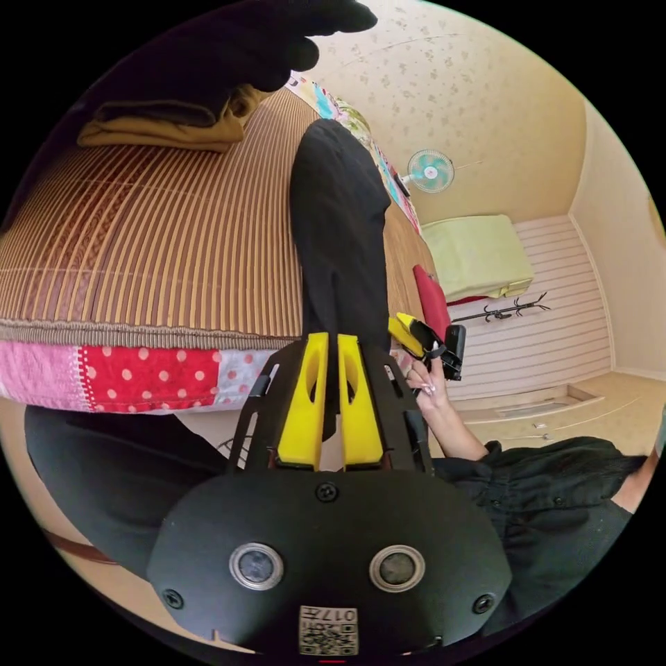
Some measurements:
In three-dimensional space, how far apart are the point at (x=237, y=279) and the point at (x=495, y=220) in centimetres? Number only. 286.2
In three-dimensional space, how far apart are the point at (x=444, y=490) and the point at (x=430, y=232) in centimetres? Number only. 265.9
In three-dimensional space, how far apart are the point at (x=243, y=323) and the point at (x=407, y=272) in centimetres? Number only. 70.3
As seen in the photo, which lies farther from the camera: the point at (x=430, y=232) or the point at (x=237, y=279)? point at (x=430, y=232)
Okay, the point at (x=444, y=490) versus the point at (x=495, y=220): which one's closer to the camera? point at (x=444, y=490)
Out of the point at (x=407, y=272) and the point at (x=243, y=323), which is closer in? point at (x=243, y=323)
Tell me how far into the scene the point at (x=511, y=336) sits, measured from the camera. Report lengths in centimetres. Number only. 191.0
